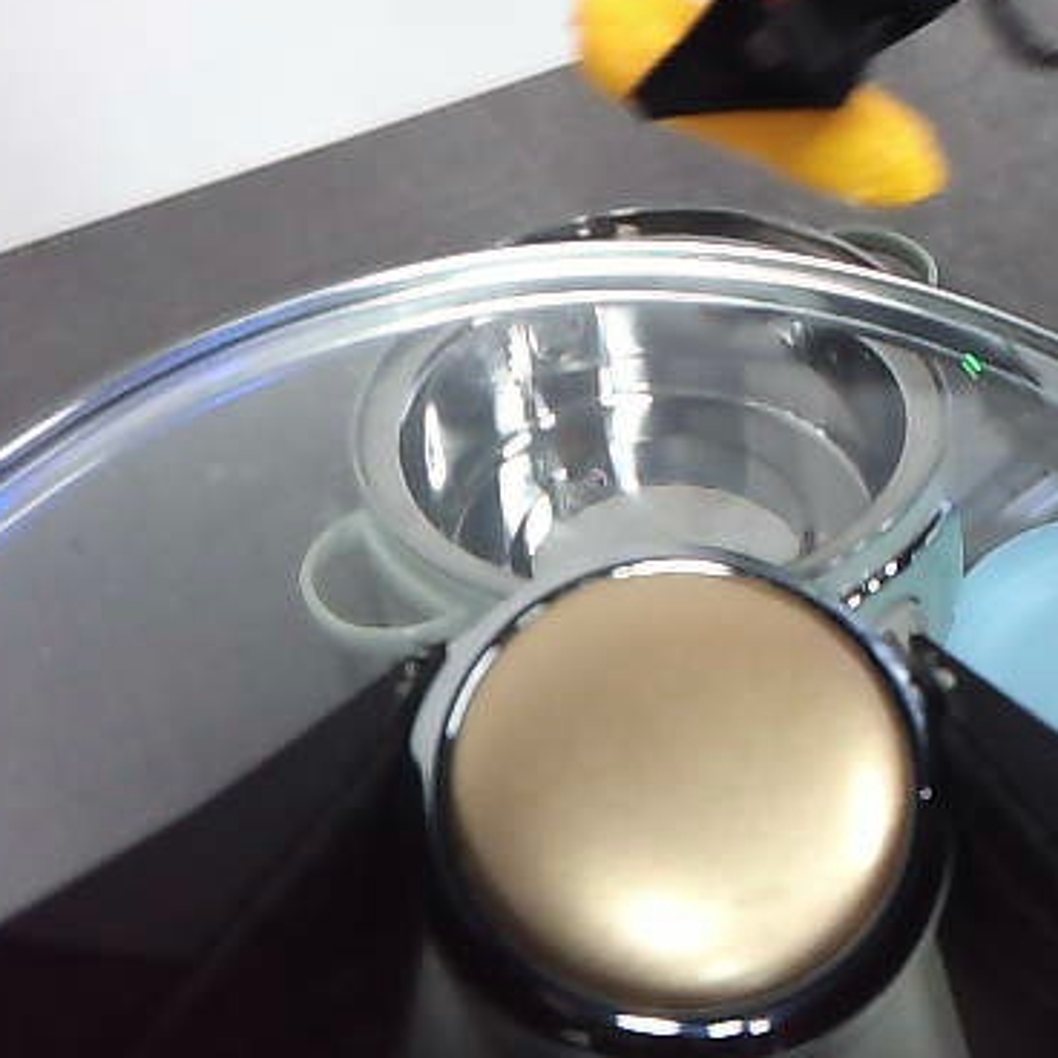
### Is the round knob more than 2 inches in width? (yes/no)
no

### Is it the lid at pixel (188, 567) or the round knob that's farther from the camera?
lid

